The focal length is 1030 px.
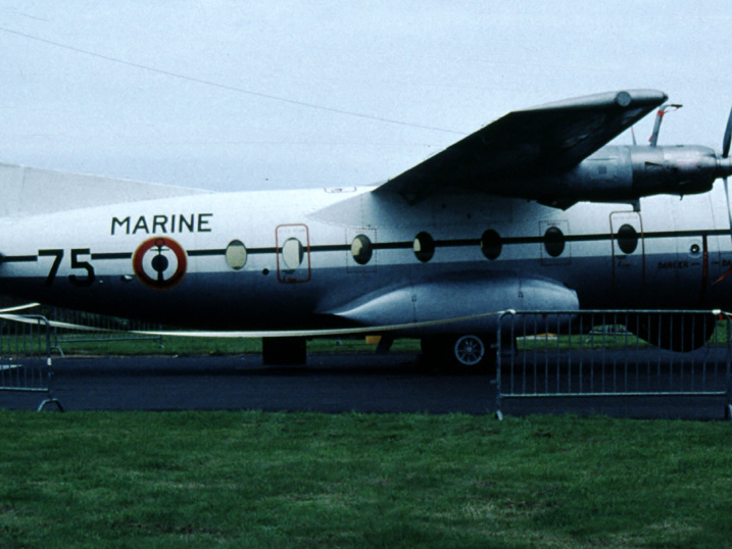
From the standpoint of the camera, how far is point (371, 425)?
12.1 meters

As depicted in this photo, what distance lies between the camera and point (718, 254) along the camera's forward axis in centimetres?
1932

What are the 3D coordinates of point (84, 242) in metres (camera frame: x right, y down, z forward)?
(-5.28, -0.61, 19.47)

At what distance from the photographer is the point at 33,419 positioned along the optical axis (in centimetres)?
1285

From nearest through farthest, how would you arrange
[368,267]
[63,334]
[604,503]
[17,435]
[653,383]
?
[604,503] → [17,435] → [653,383] → [368,267] → [63,334]

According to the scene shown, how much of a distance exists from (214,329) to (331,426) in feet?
30.4

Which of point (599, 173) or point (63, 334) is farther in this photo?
point (63, 334)

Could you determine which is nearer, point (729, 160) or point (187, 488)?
point (187, 488)

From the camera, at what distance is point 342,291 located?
19484mm

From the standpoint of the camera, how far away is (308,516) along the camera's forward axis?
756 cm

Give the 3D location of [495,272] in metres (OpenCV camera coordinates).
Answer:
(2.43, -0.03, 19.22)

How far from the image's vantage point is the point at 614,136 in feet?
56.9

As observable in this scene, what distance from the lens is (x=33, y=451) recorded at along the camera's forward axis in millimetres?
10475

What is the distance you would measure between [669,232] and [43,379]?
38.8 feet

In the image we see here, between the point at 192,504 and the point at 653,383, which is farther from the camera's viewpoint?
the point at 653,383

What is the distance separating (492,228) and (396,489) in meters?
11.3

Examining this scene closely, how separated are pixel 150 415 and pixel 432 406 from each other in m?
3.78

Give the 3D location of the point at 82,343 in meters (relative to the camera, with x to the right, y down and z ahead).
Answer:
(-8.59, 2.08, 31.52)

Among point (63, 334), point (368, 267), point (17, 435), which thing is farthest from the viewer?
point (63, 334)

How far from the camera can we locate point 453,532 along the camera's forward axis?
7075 millimetres

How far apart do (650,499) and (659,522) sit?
2.36ft

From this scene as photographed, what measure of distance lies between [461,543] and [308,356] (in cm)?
1839

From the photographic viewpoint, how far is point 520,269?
63.2 ft
